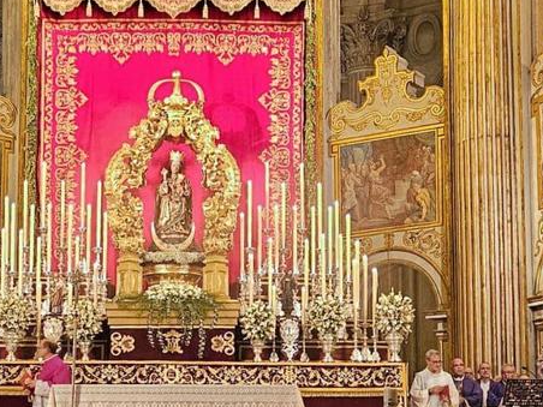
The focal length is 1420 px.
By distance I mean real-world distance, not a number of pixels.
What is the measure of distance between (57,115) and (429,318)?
266 inches

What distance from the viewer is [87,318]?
16.7 metres

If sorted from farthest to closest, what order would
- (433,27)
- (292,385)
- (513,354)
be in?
(433,27)
(513,354)
(292,385)

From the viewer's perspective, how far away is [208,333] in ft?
56.7

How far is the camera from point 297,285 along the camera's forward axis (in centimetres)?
1794

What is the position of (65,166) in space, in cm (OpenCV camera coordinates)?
(-312, -56, 2152)

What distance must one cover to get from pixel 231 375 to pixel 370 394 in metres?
1.57

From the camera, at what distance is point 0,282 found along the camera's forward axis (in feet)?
57.1

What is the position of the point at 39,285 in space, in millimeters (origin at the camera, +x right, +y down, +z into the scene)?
(-2862, 1004, 17418)

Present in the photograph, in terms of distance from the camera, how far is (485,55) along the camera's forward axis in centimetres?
2151

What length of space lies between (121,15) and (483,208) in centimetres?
617

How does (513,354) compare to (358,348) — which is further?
(513,354)

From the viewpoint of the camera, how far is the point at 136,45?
21752 mm

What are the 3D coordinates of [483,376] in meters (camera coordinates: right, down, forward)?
(2.59, 2.12, 17.47)

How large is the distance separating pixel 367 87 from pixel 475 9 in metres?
2.69

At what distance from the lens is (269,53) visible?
71.5ft

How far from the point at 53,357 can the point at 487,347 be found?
25.5ft

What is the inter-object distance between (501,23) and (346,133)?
3.53 meters

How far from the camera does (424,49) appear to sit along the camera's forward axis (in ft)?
95.8

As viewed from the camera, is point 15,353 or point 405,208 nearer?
point 15,353

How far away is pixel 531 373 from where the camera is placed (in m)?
20.3

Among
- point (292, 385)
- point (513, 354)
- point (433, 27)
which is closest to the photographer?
point (292, 385)

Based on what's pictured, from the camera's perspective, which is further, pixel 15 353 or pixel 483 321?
pixel 483 321
